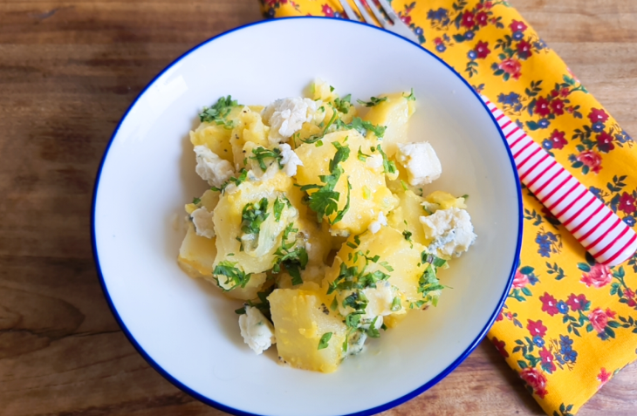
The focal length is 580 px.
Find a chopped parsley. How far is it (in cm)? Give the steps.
Pixel: (327, 190)
Opposite edges: (319, 221), (340, 144)
Size in the image = √((340 - 319)² + (221 - 144)²) = 80 px
Real size ≈ 3.5 cm
Distance = focal length × real size / size in the image = 580 × 3.5 / 80 = 25.4 cm
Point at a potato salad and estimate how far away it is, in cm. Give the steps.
Pixel: (319, 221)
Opposite edges: (207, 109), (411, 310)
Size in the image = √((411 - 207)² + (310 - 109)²) = 286 px
Real size ≈ 13.2 cm
Distance = focal length × real size / size in the image = 580 × 13.2 / 286 = 26.8 cm
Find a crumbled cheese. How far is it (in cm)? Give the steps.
Pixel: (448, 232)
Opposite edges: (421, 222), (474, 241)
Size in the image = √((474 - 421)² + (241 - 222)²) = 56 px
Real size ≈ 2.7 cm
Distance = focal length × real size / size in the image = 580 × 2.7 / 56 = 28.0 cm
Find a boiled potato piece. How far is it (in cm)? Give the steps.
Pixel: (357, 175)
Opposite edges: (321, 140), (374, 220)
Size in the image = √((374 - 321)² + (220 - 140)²) = 96 px
Real size ≈ 4.3 cm
Distance = focal length × real size / size in the image = 580 × 4.3 / 96 = 26.0 cm
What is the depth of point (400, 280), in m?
0.259
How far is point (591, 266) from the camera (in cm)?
32.0
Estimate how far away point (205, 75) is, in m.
0.297
